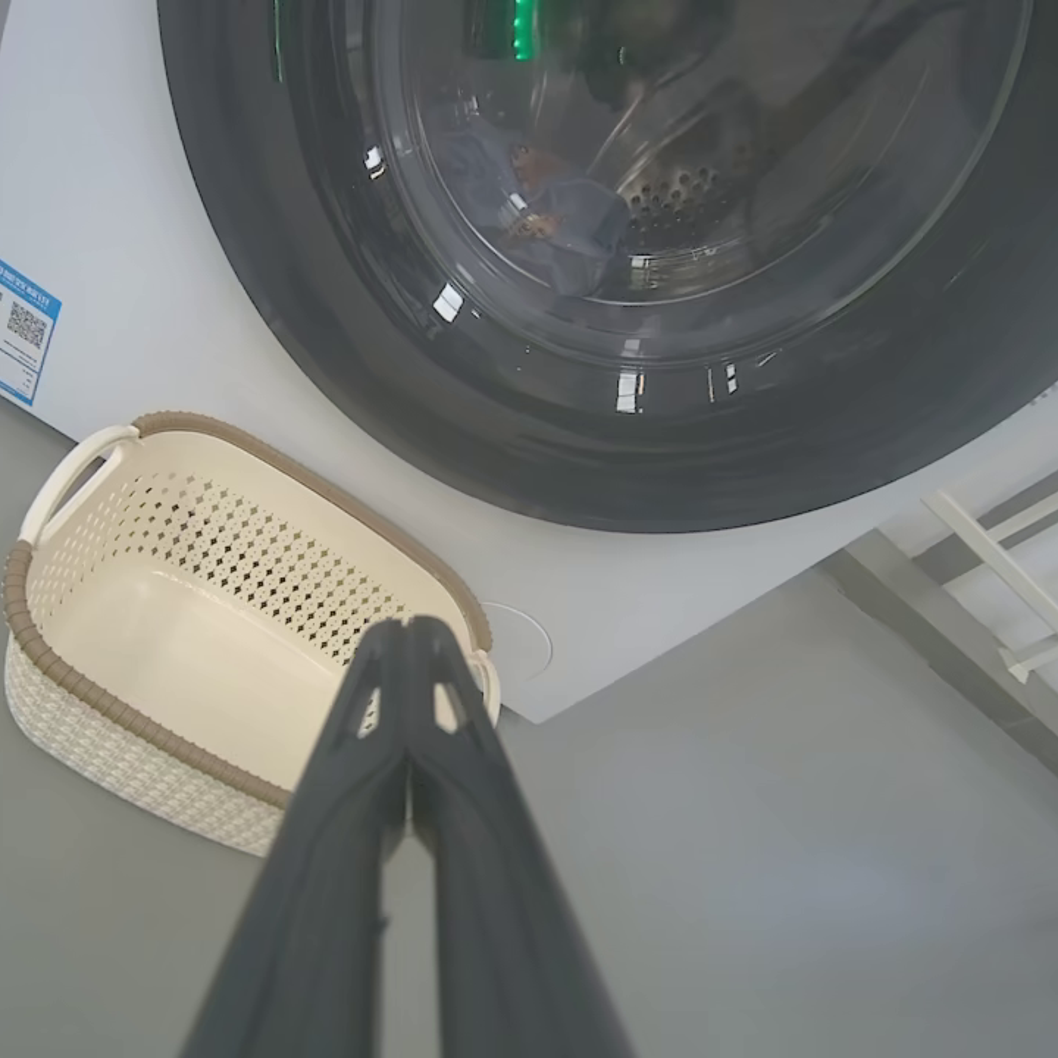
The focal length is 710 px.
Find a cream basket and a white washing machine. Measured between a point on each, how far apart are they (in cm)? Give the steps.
Cream basket: at (200, 582), depth: about 54.5 cm
White washing machine: at (520, 181), depth: about 38.2 cm
Gap across the image: about 32.4 cm
Depth gap = 54.5 - 38.2 = 16.3 cm
Straight-line distance = sqrt(gap across the image^2 + depth gap^2) = sqrt(32.4^2 + 16.3^2) = 36.3 cm
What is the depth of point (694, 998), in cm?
58.2
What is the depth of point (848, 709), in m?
1.074
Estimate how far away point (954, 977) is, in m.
0.822
